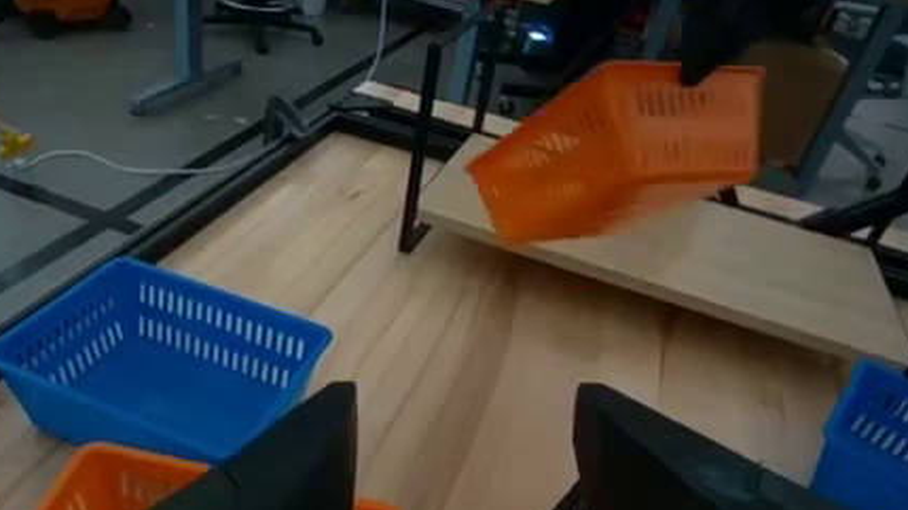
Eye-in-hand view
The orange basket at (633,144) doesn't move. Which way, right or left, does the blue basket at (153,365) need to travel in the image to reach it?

Right

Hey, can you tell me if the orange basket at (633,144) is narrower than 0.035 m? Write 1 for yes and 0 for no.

0

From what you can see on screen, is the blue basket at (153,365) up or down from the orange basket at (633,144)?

Down

